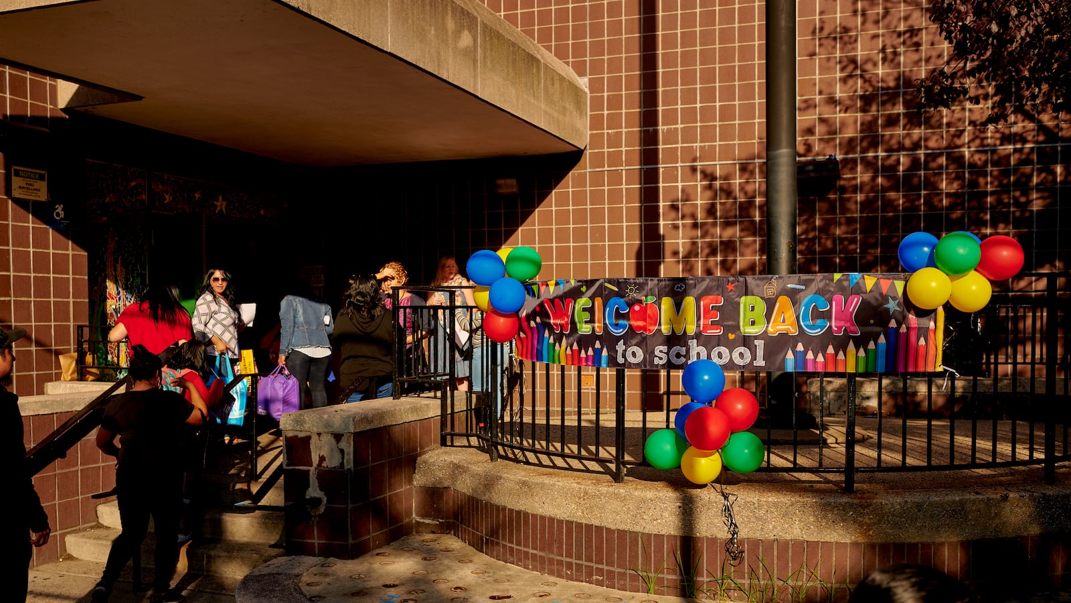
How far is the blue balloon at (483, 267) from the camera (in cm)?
601.6
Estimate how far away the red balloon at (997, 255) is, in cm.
489.5
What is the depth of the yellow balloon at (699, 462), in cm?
498.8
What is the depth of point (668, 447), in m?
5.242
